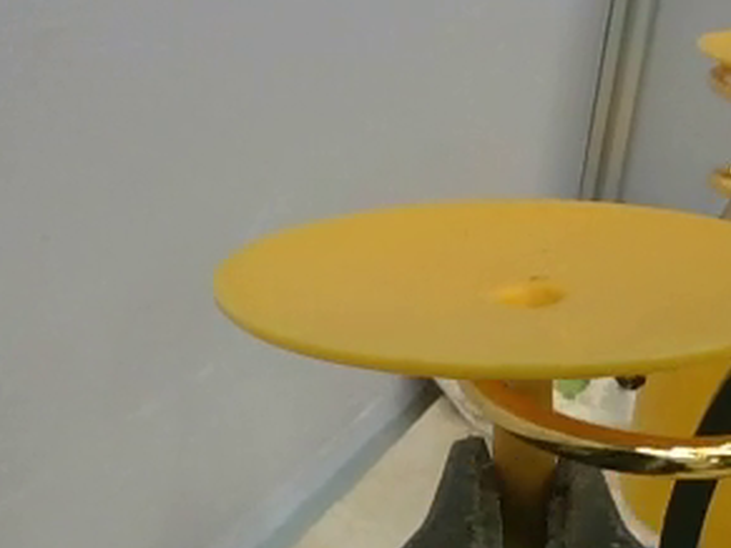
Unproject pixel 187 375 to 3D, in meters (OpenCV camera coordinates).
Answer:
(-0.070, 0.041, 0.406)

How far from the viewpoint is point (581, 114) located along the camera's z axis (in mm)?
752

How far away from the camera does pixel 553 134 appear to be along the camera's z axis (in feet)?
2.318

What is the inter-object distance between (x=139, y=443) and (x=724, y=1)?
1.800 ft

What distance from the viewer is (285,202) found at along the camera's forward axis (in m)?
0.434

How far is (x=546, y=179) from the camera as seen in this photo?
28.36 inches

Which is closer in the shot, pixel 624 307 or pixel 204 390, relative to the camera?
pixel 624 307

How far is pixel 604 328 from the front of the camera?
0.098 m

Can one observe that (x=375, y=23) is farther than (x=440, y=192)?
No

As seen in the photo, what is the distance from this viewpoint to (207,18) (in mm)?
361

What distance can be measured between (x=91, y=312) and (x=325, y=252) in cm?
24.2

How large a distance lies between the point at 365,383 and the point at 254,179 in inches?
6.62

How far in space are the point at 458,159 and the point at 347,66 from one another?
0.145m

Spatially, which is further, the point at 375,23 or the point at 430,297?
the point at 375,23

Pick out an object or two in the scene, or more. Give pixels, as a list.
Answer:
- gold hook ring (654, 446)

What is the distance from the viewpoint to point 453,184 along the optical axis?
0.579 metres

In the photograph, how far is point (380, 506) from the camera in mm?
477

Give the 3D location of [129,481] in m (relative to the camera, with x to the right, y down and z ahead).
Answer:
(-0.089, 0.080, 0.389)
